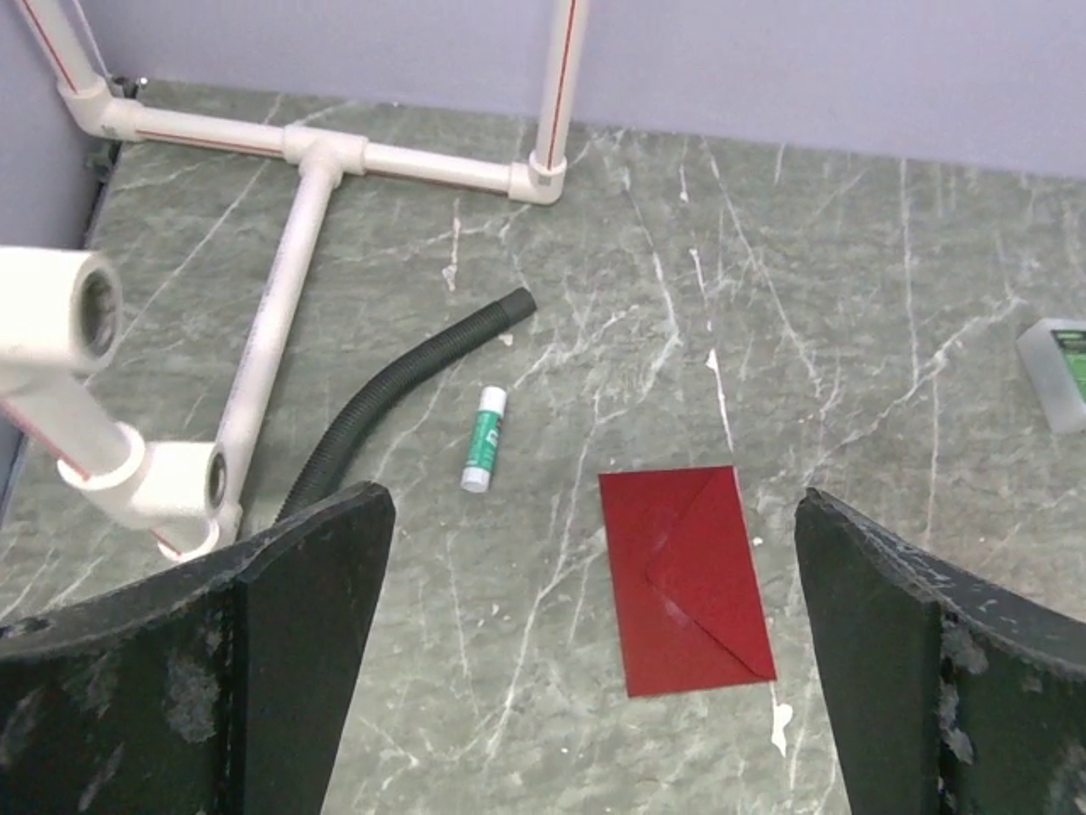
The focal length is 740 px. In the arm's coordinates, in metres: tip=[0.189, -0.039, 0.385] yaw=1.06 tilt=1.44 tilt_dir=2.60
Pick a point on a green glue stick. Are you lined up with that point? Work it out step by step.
Green glue stick: pixel (491, 399)
Where the gripper would land if it went straight down: (477, 738)
Gap right in the picture ~ -0.017 m
Gap up in the picture ~ 0.236 m
Picture right, in the arm's axes = (cos(yaw), sin(yaw)) = (cos(1.06), sin(1.06)) = (0.489, 0.872)
Picture up, in the arm's axes = (-sin(yaw), cos(yaw)) = (-0.872, 0.489)
Move = gap right * picture right + gap up * picture up = -0.017 * (0.489, 0.872) + 0.236 * (-0.872, 0.489) = (-0.214, 0.101) m
Target = tip + move = (0.189, -0.039) + (-0.214, 0.101) = (-0.025, 0.062) m
Distance to move = sqrt((-0.214)**2 + 0.101**2) = 0.237 m
Lined up (within 0.02 m)? 0.237 >= 0.02, so no
